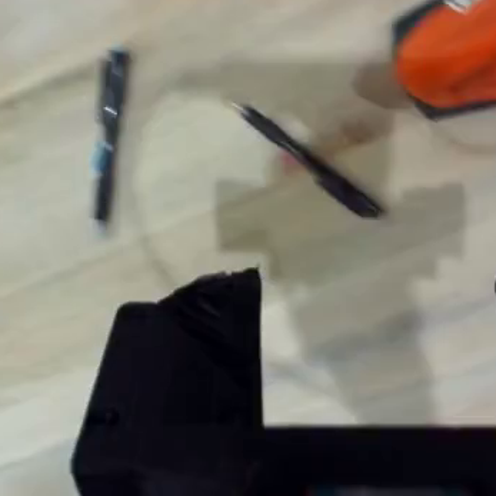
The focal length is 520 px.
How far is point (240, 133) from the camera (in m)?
0.401
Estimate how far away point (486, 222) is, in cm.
40.7
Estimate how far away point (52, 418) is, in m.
0.457
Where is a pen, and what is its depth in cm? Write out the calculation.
Pixel: (330, 180)
Edge pixels: (231, 104), (377, 217)
Size in pixels = √((377 - 231)² + (217 - 104)²) = 185 px
Real size ≈ 14.1 cm
Depth = focal length · real size / size in pixels = 520 · 14.1 / 185 = 39.6 cm
